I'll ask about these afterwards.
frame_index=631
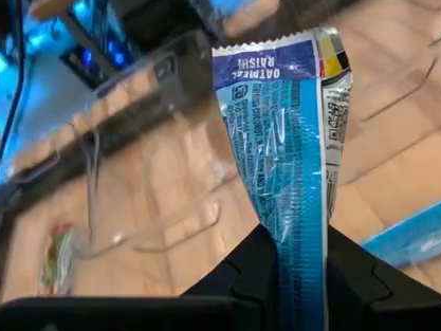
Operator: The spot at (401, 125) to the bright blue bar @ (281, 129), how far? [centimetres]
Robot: Roughly 28.7 cm.
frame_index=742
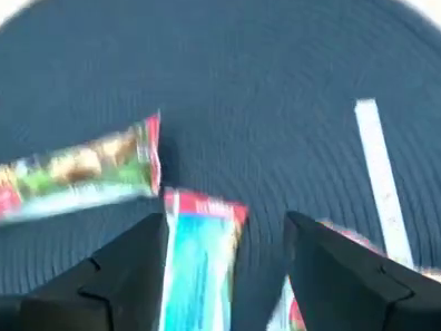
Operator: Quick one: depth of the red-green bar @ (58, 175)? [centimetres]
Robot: 18.6 cm.
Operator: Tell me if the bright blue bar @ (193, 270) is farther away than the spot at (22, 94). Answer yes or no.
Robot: no
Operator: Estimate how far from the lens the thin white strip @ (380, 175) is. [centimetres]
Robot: It's 18.3 cm away.
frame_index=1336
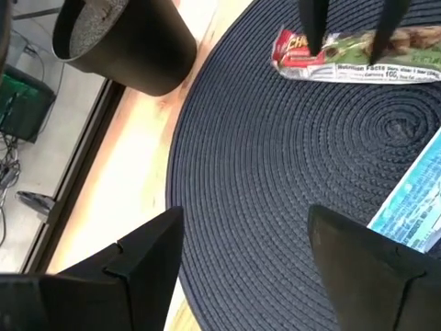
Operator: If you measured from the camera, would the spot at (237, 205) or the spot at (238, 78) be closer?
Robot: The spot at (237, 205), by the look of it.
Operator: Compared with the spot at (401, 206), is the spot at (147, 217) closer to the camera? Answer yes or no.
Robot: no
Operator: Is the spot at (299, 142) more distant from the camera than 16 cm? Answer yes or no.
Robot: yes
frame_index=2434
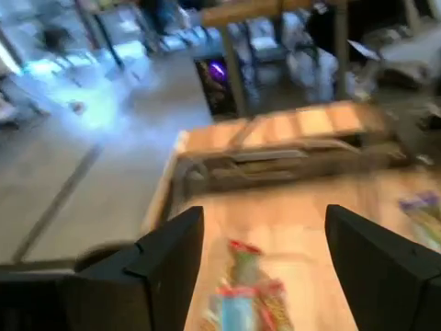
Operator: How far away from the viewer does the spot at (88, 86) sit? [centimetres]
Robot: Depth: 385.9 cm.
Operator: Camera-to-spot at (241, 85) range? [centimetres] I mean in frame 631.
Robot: 9.4 cm.
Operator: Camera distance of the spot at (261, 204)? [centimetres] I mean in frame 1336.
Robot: Around 21.9 cm.
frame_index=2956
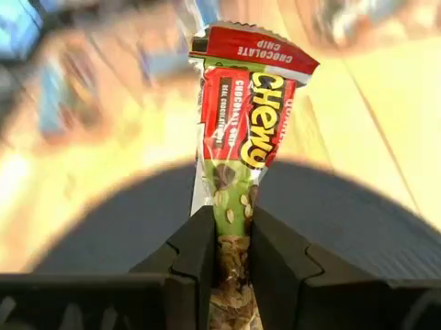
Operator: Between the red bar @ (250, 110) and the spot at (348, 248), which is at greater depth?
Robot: I'd go with the spot at (348, 248).
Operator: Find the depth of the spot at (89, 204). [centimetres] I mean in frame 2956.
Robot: Looks like 28.1 cm.
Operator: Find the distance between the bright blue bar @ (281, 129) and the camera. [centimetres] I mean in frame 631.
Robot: 8.6 cm, roughly.
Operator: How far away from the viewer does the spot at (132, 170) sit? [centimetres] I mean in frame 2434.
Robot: I'd say 209.9 cm.
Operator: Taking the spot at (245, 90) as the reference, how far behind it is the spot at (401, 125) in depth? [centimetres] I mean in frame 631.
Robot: Looks like 22.8 cm.
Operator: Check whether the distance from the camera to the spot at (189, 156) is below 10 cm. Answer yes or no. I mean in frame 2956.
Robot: no
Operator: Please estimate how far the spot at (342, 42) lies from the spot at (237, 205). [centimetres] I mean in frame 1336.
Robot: That's roughly 13.6 cm.
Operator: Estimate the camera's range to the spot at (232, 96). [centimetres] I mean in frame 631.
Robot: Roughly 9.4 cm.
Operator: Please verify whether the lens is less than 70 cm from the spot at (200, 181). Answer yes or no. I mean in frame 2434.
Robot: yes
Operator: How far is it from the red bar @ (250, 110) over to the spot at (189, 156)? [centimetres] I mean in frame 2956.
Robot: Best guess: 20.0 cm.
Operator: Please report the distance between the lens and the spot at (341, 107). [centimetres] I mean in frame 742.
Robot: I'd say 19.5 cm.
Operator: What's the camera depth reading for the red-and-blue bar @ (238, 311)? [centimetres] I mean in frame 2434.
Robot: Its depth is about 24.3 cm.
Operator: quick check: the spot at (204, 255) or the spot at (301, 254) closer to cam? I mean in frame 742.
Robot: The spot at (301, 254) sits closer.
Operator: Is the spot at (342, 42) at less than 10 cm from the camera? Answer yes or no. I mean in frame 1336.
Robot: no
